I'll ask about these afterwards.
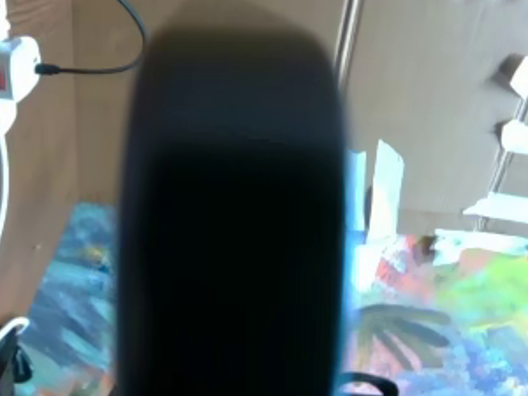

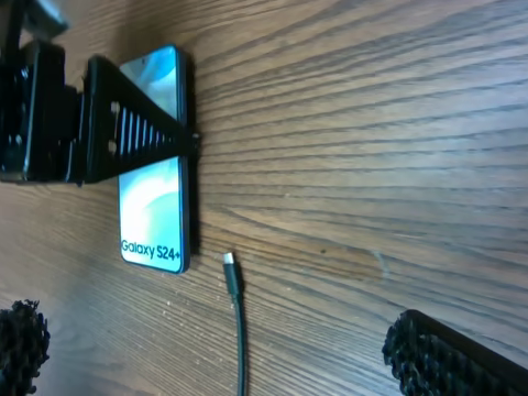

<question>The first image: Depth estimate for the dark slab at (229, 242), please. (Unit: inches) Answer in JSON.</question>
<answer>{"result_in": 2.0}</answer>
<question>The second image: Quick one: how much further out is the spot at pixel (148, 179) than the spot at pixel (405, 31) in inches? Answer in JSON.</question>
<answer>{"result_in": 3.0}</answer>
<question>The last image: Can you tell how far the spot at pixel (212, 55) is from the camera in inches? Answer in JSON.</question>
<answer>{"result_in": 9.3}</answer>
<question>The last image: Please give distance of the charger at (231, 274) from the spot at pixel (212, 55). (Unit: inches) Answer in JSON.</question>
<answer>{"result_in": 5.7}</answer>
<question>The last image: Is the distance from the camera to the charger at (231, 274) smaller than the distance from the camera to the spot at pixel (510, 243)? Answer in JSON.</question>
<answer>{"result": false}</answer>
